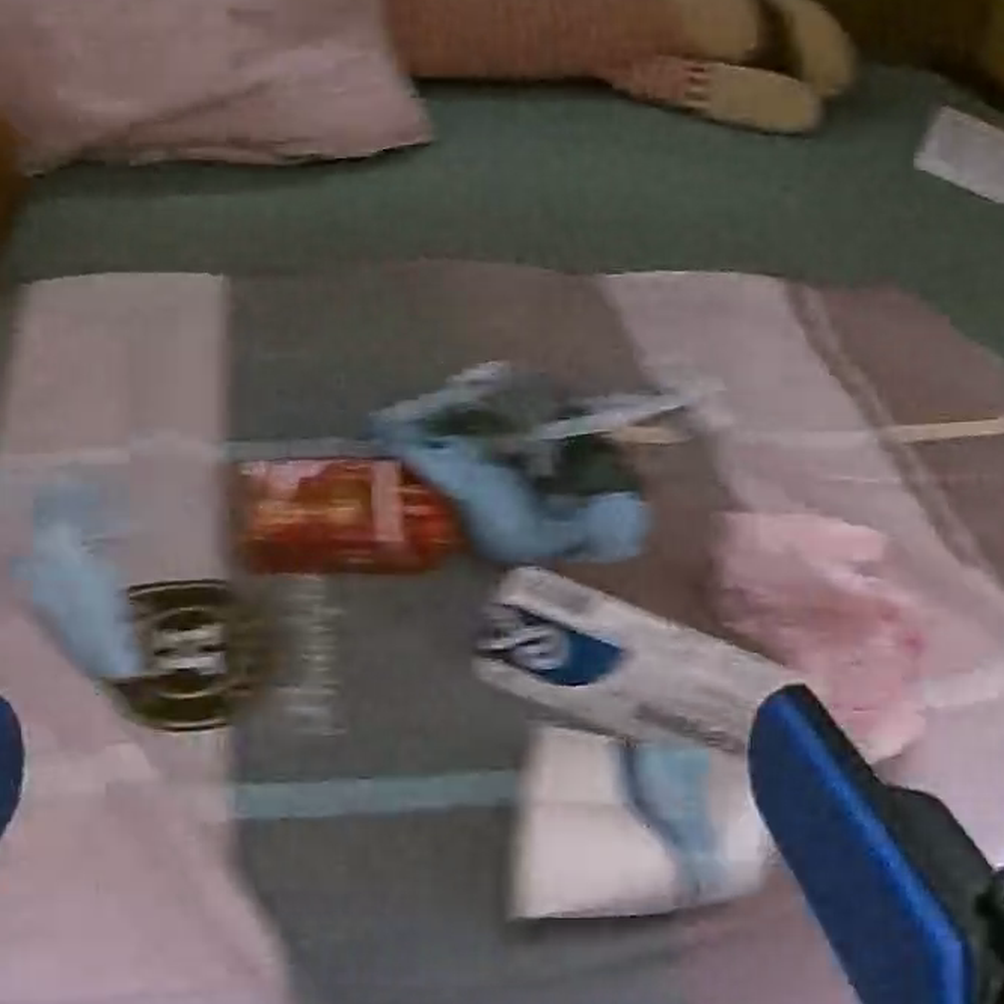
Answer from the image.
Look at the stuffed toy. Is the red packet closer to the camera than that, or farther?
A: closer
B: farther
A
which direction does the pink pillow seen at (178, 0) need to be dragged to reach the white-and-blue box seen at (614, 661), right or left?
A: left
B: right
B
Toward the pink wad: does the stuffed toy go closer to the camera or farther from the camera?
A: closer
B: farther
A
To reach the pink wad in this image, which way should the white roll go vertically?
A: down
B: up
B
